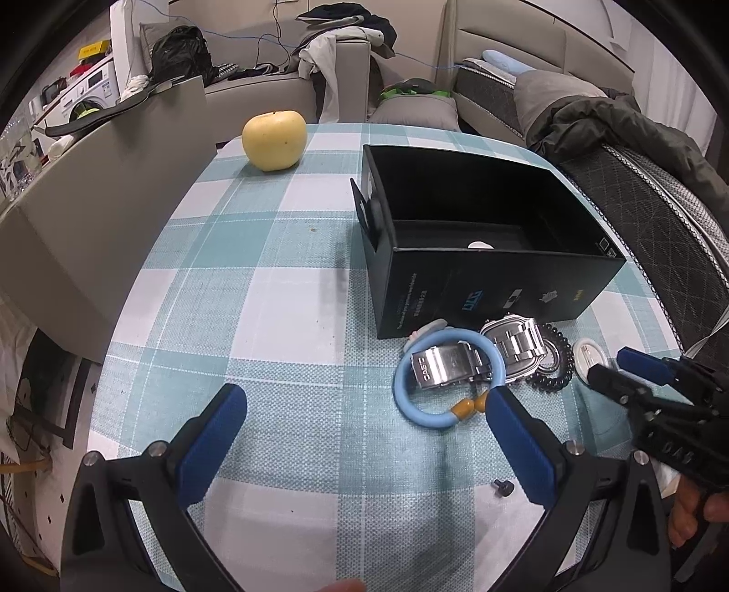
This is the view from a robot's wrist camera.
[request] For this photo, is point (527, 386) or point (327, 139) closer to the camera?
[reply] point (527, 386)
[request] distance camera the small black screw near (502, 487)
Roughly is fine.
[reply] around 0.11 metres
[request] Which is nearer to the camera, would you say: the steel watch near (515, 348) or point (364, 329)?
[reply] the steel watch near (515, 348)
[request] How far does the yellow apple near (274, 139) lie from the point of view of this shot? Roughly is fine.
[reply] around 0.24 metres
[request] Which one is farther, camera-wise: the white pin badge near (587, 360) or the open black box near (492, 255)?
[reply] the white pin badge
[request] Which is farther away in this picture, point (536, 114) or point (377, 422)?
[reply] point (536, 114)
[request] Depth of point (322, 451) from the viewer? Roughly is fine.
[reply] around 0.13 metres
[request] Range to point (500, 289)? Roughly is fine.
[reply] around 0.14 metres
